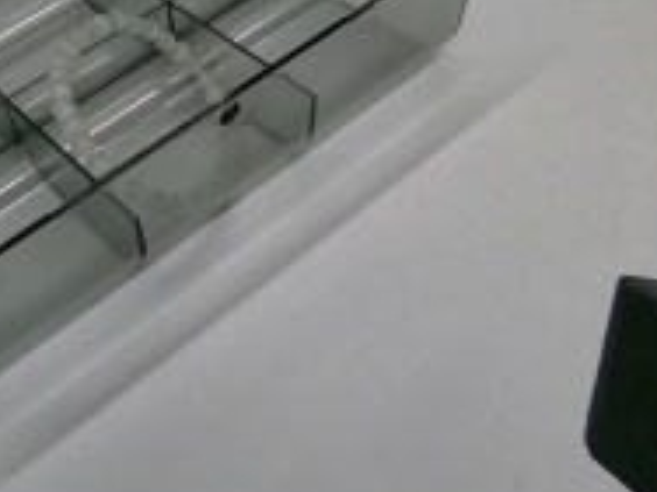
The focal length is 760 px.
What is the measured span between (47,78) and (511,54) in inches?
5.76

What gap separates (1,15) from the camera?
25.1 centimetres

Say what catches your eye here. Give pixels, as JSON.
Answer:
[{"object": "bead ring", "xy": [124, 85]}]

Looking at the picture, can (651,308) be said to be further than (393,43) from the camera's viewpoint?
No

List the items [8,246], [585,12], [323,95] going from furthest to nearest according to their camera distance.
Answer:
[585,12] > [323,95] > [8,246]

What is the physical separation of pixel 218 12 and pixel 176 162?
0.299ft

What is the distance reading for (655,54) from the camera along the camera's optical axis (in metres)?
0.254

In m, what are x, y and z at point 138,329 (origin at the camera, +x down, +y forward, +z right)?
(0.021, 0.187, -0.048)

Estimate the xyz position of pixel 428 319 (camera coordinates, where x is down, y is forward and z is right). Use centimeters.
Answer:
(1.8, 19.4, 2.3)

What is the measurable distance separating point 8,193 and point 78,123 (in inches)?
1.22

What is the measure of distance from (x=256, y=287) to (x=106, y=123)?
73 mm

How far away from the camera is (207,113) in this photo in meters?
0.171

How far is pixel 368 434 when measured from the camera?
17.5 cm

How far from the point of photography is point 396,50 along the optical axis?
22.4 centimetres

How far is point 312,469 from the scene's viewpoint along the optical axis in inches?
6.65

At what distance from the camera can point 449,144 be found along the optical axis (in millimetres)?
230

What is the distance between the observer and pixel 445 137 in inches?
9.11

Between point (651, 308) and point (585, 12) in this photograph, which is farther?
point (585, 12)
